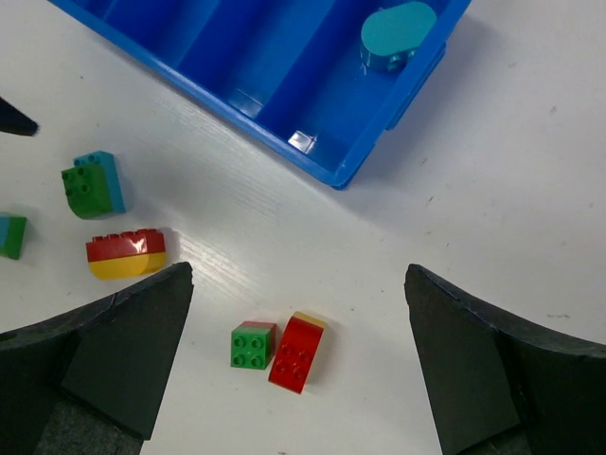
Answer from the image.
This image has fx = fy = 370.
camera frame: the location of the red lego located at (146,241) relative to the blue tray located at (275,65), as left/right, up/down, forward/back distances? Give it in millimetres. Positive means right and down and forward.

-119, 168, -11

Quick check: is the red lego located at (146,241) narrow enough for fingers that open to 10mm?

no

